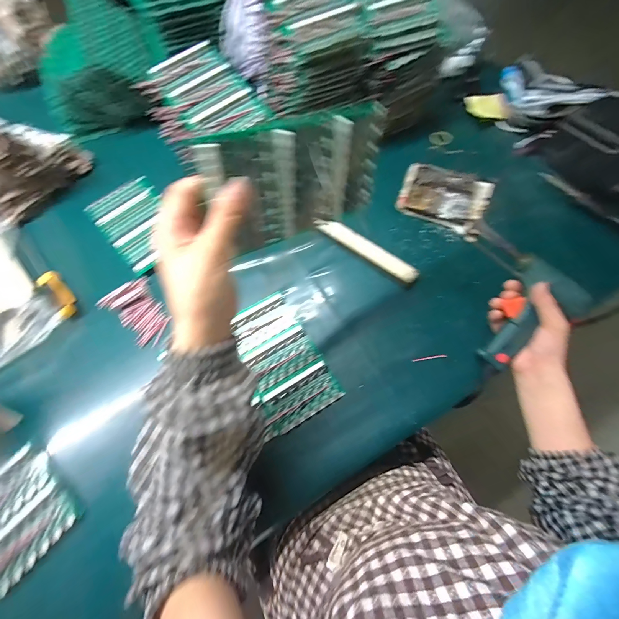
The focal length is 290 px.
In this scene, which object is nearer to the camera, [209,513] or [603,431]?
[209,513]

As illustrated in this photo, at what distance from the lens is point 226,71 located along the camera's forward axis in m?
0.437

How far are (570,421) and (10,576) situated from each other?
666 mm

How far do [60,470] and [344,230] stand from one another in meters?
0.521

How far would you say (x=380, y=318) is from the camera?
1.483ft

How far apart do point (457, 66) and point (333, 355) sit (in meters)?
0.704

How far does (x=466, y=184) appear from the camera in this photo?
0.511 metres

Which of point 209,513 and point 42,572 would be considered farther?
point 42,572

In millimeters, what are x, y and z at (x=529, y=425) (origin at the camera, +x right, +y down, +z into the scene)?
(295, 155, 382)

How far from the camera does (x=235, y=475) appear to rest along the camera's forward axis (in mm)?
261

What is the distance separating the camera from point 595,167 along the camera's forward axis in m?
0.485

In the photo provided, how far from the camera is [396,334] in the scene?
17.55 inches

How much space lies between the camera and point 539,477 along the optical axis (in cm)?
34.9

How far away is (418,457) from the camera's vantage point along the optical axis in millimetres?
452

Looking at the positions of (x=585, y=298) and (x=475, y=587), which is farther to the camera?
(x=585, y=298)

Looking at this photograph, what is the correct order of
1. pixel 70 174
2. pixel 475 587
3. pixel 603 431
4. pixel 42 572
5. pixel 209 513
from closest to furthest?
pixel 475 587 < pixel 209 513 < pixel 42 572 < pixel 70 174 < pixel 603 431

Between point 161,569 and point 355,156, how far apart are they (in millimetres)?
397

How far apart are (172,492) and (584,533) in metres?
0.410

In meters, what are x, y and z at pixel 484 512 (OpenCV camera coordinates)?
(0.157, 0.182, 0.257)

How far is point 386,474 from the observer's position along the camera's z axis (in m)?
0.399

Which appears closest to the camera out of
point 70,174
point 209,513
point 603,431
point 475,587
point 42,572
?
point 475,587

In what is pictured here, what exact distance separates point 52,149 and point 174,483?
0.609 meters

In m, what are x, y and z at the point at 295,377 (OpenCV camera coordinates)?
(-0.020, 0.098, 0.408)
